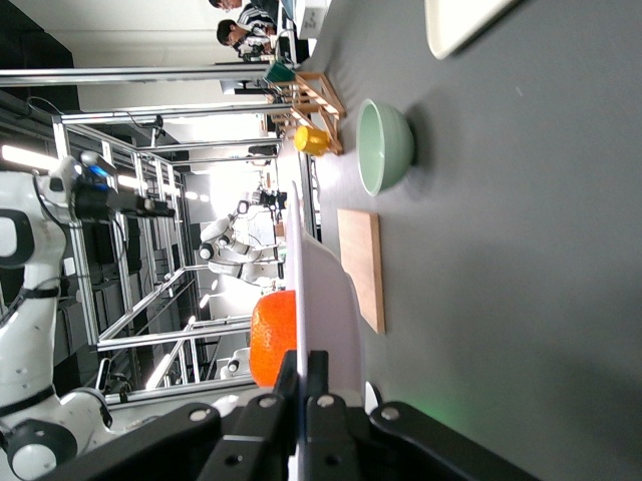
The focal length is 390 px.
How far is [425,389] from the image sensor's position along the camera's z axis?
58.5 cm

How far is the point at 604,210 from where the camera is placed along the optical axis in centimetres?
24.8

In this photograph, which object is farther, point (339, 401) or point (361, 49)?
point (361, 49)

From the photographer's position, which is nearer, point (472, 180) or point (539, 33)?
point (539, 33)

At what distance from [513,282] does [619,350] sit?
0.109 meters

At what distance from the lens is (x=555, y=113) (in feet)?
0.922

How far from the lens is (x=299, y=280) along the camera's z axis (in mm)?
177

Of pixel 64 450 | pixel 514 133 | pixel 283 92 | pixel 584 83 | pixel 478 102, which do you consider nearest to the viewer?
pixel 584 83

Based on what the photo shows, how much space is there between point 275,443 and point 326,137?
963 mm

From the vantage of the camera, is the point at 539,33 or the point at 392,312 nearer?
the point at 539,33

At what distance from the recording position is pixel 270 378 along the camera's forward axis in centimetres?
20.4

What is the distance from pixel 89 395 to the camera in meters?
0.826

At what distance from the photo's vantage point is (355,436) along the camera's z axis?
10.7 centimetres

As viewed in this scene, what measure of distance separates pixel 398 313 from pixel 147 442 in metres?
0.605

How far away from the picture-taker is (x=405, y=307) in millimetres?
636

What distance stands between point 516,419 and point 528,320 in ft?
0.340

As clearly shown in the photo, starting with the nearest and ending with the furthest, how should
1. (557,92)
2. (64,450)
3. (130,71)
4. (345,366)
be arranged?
(345,366) < (557,92) < (64,450) < (130,71)

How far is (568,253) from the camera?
0.922 ft

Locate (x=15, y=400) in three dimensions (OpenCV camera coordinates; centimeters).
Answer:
(-54.4, 28.0, 67.9)

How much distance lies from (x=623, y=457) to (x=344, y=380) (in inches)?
8.53

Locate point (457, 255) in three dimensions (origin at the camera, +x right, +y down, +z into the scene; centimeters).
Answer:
(15.4, 1.5, 44.5)

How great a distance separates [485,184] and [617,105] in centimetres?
15.1

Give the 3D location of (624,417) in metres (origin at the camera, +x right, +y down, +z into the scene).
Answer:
(0.193, 0.113, 0.247)
